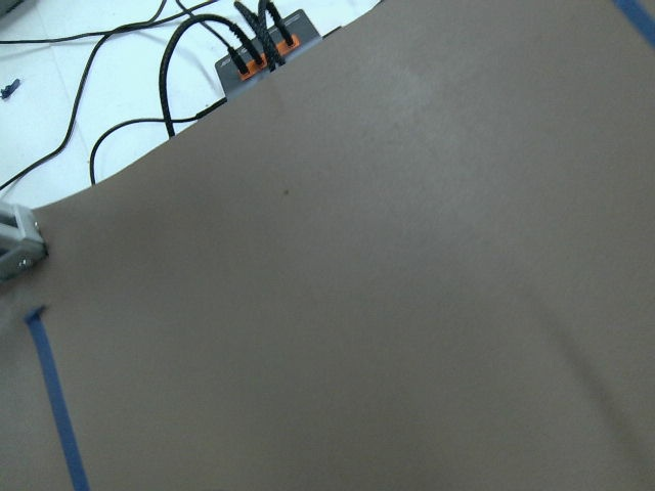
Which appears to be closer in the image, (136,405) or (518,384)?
(518,384)

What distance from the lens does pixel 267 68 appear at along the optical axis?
1.293 feet

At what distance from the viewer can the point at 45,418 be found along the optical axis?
292 millimetres

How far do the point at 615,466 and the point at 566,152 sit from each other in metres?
0.155

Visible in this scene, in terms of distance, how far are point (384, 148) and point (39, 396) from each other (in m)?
0.264

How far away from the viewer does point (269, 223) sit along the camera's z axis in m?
0.286

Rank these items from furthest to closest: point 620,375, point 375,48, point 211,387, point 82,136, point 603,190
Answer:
point 82,136
point 375,48
point 211,387
point 603,190
point 620,375

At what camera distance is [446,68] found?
281 millimetres

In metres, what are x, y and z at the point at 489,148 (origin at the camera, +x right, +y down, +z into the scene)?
(0.090, -0.053, 0.264)

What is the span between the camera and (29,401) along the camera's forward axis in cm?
29.8

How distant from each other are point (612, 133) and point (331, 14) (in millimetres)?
280

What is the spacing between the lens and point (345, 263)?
26.9cm

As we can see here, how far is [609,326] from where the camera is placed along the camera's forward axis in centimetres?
22.9

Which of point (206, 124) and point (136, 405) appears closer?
point (136, 405)

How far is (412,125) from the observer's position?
0.278 m

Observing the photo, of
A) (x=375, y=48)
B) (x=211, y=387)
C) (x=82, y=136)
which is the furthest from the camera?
(x=82, y=136)

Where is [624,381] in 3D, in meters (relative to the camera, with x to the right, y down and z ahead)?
(0.139, 0.065, 0.222)

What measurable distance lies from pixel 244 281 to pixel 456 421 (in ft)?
0.458

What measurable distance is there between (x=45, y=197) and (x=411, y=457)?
0.426 m

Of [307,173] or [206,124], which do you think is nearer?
[307,173]

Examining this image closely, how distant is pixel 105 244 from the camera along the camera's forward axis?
1.021 feet

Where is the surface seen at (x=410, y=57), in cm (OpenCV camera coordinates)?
(5.0, -11.4, 28.9)

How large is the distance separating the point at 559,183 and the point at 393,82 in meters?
0.112
